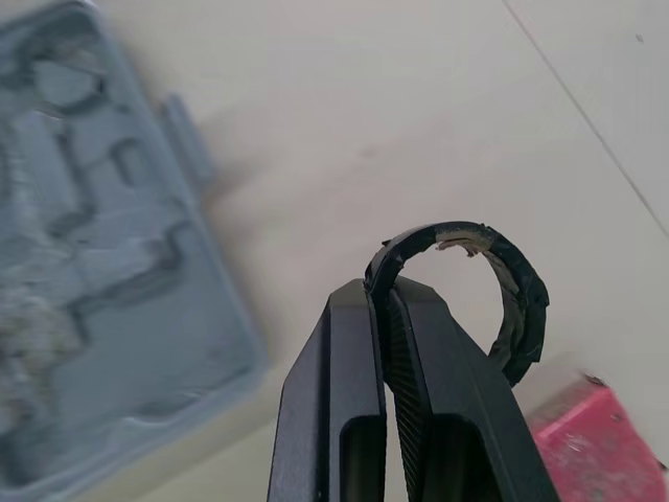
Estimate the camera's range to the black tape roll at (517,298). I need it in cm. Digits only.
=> 8.9
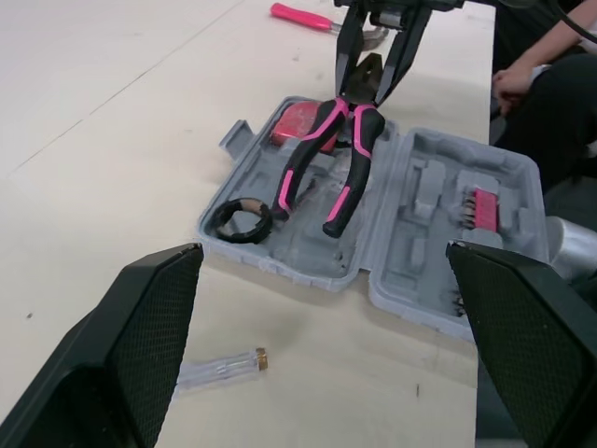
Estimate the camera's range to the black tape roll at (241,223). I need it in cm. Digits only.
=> 28.1
